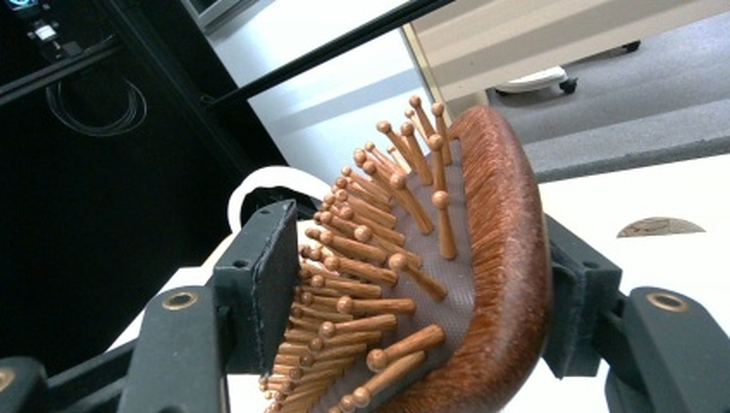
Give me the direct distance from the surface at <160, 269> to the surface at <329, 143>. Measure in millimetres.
809 mm

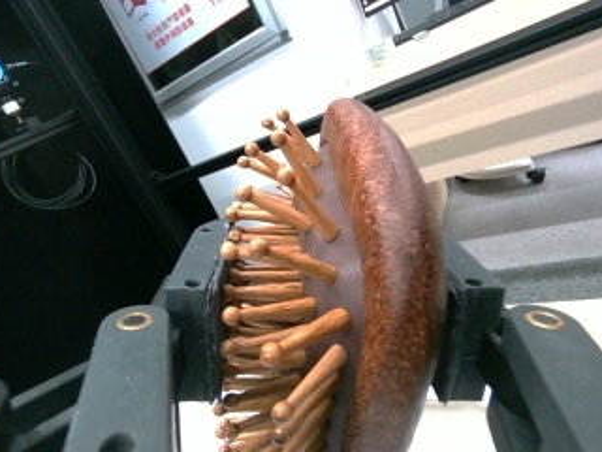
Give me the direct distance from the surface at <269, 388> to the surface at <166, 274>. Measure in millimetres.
1536 mm

